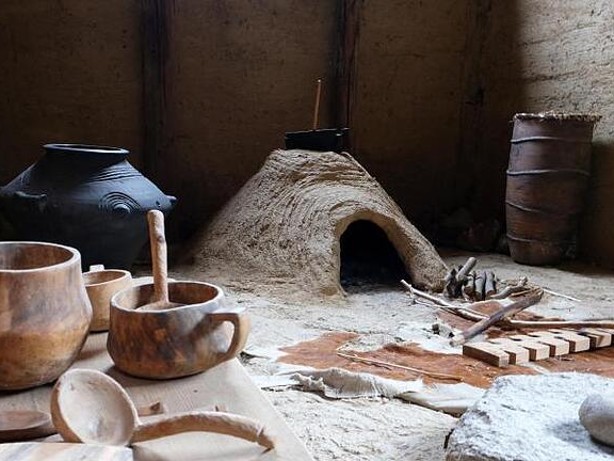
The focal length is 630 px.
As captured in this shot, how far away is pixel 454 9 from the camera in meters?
5.64

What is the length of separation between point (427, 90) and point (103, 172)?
332 centimetres

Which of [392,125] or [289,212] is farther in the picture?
[392,125]

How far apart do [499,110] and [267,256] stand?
2915mm

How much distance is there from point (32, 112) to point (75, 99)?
12.9 inches

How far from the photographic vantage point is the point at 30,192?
3376 mm

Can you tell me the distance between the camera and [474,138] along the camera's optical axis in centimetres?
585

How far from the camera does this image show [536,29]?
17.1ft

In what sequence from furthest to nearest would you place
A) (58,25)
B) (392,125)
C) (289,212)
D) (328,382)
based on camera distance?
(392,125)
(58,25)
(289,212)
(328,382)

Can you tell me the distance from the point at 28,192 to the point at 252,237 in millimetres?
1339

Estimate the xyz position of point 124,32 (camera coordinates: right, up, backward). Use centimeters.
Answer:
(-142, 153, -483)

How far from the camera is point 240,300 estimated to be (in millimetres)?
3447

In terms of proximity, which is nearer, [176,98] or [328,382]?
[328,382]

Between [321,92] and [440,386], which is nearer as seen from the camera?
[440,386]

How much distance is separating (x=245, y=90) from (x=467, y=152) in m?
2.15

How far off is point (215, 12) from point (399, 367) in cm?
358

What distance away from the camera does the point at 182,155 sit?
5.11 metres

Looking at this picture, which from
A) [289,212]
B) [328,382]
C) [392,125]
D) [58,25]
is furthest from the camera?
[392,125]

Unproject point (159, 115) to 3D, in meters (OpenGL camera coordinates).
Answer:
(-1.17, 0.91, -4.96)

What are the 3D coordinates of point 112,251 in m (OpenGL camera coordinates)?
(-1.09, -0.12, -3.49)

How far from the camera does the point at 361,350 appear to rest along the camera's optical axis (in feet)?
8.98

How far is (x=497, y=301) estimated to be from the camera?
357 centimetres

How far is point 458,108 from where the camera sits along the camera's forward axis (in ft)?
19.2
